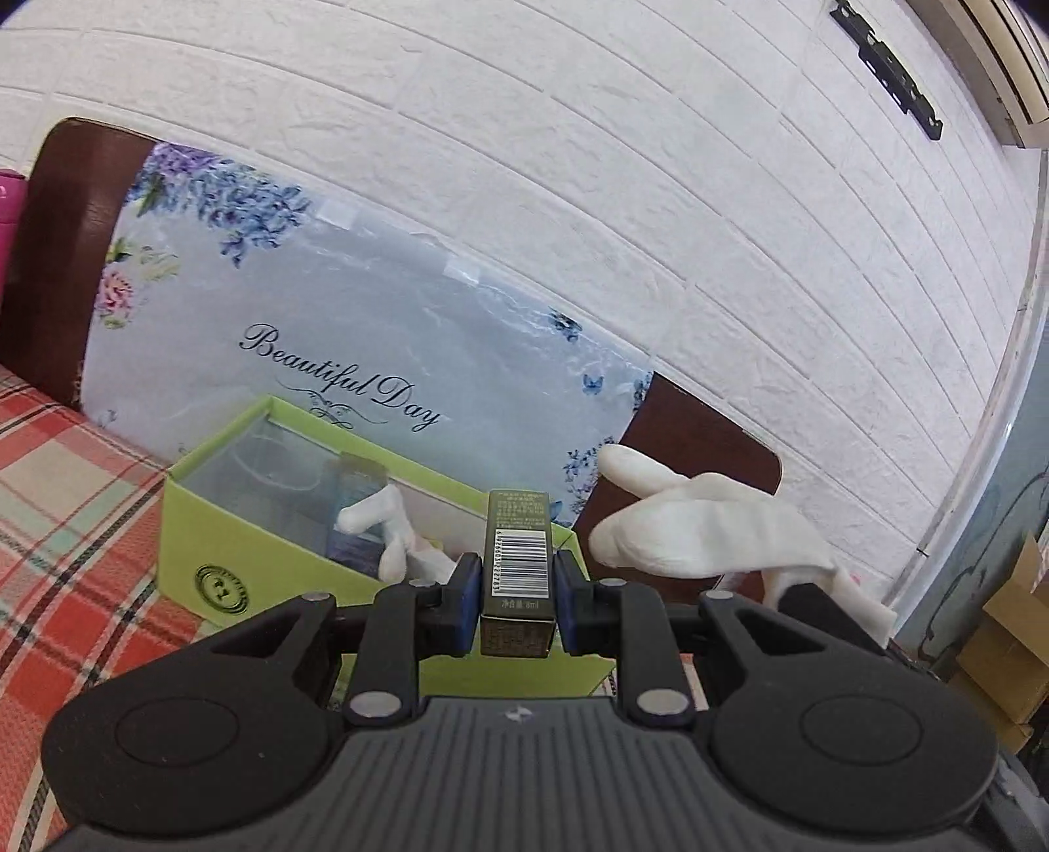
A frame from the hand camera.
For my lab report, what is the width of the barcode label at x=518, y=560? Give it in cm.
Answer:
about 1.6 cm
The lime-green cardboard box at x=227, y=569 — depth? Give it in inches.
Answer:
about 8.8 in
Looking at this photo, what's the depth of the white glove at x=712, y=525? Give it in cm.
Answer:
about 14.5 cm
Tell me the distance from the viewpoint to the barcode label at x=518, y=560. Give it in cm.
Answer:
about 13.8 cm
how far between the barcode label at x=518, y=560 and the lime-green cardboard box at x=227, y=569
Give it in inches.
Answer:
about 7.2 in
